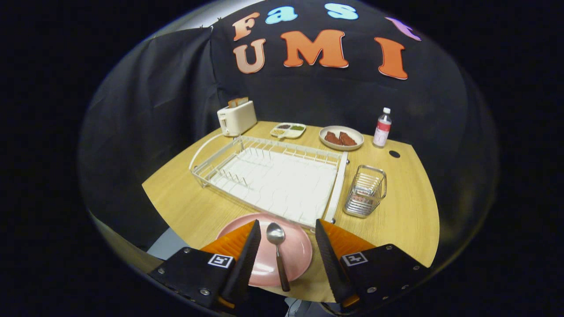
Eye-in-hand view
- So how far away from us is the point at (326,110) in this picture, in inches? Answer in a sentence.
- The point at (326,110) is at a depth of 27.8 in.
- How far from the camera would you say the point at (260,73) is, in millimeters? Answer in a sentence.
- The range from the camera to the point at (260,73) is 713 mm.
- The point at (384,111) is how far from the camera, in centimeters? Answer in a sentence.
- From the viewpoint of this photo, the point at (384,111) is 42.8 cm away.
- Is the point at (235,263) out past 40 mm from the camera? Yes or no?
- yes
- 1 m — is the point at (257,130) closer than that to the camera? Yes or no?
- yes
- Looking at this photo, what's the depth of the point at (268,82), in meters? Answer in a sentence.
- Measured from the camera, the point at (268,82) is 0.740 m away.
